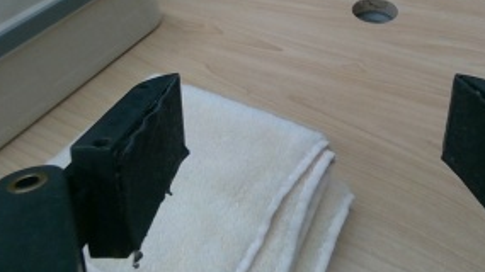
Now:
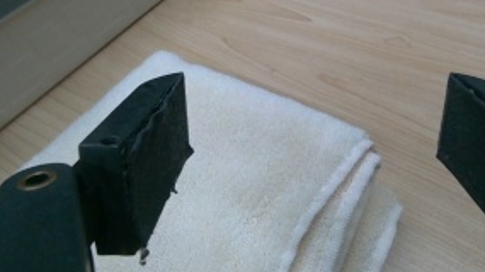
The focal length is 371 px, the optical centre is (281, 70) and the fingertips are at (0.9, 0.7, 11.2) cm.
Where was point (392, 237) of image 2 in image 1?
[344, 216]
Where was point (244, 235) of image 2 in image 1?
[228, 215]
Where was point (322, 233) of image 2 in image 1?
[289, 211]
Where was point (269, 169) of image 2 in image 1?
[248, 164]
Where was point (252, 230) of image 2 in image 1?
[234, 211]
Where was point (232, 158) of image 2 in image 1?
[218, 157]
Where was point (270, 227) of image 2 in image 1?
[248, 209]
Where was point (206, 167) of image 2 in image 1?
[197, 165]
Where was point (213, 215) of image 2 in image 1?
[203, 201]
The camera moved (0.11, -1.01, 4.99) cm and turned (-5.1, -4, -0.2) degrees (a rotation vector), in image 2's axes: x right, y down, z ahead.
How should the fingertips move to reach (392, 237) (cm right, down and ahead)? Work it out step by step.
Same point in image 1: (344, 216)
Lens distortion: small
Without the rotation = (344, 216) rotated by (5.1, 4, 0.2) degrees = (368, 181)
Disparity in y = 181 - 237 = -56 px
Pixels from centre = 181 - 70 = 111 px
Depth = (focal length * move down - pixels from centre * move ahead) / disparity = (371 * (-1.01) - 111 * 4.99) / (-56) = (-374.71 - 553.89) / (-56) = -928.6 / (-56) = 16.6 cm
Right of the camera = (x - centre x) * depth / focal length = (392 - 281) * 16.6 / 371 = 5.0 cm
Down from the camera = (y - centre y) * depth / focal length = (237 - 70) * 16.6 / 371 = 7.5 cm
Offset = (right, down, depth) - fingertips = (5.0, 7.5, 16.6) - (0.9, 0.7, 11.2) = (4.1, 6.8, 5.4) cm
Between the fingers? no
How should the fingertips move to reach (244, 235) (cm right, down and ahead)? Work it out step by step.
Same point in image 1: (228, 215)
Lens distortion: small
Without the rotation = (228, 215) rotated by (5.1, 4, 0.2) degrees = (255, 177)
Disparity in y = 177 - 235 = -58 px
Pixels from centre = 177 - 70 = 107 px
Depth = (focal length * move down - pixels from centre * move ahead) / disparity = (371 * (-1.01) - 107 * 4.99) / (-58) = (-374.71 - 533.93) / (-58) = -908.64 / (-58) = 15.7 cm
Right of the camera = (x - centre x) * depth / focal length = (244 - 281) * 15.7 / 371 = -1.6 cm
Down from the camera = (y - centre y) * depth / focal length = (235 - 70) * 15.7 / 371 = 7.0 cm
Offset = (right, down, depth) - fingertips = (-1.6, 7.0, 15.7) - (0.9, 0.7, 11.2) = (-2.5, 6.3, 4.5) cm
Between the fingers? no
